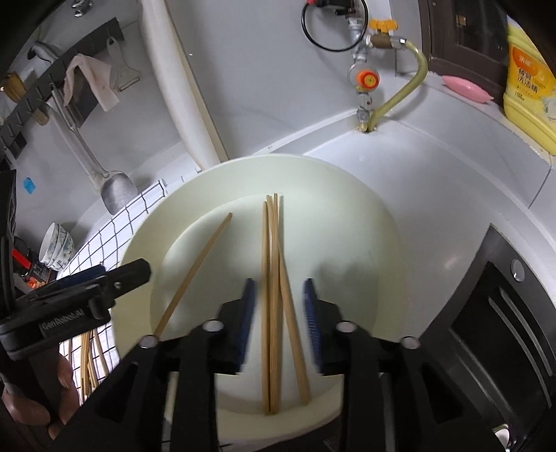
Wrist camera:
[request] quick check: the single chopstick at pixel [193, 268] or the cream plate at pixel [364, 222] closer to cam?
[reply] The cream plate
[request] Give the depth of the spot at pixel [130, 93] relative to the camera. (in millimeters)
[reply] 309 millimeters
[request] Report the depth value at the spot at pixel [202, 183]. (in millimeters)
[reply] 265 millimeters
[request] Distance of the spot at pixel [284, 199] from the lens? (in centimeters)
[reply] 27.0 centimeters
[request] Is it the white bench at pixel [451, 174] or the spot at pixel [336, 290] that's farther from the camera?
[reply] The white bench at pixel [451, 174]
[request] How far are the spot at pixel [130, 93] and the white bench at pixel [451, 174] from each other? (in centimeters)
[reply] 67.4 centimeters
